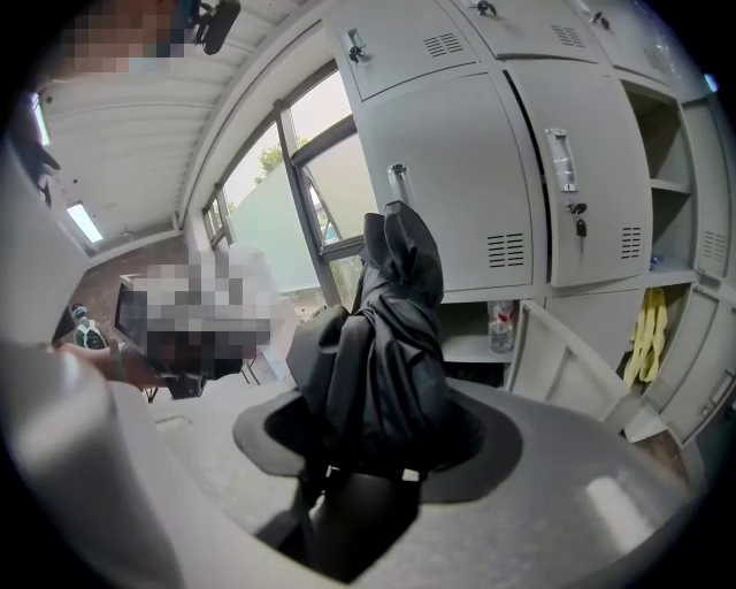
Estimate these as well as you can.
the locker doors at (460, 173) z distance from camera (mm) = 261
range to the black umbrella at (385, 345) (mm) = 85
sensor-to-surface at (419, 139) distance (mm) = 264
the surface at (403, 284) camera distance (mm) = 116
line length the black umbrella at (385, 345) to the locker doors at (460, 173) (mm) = 337
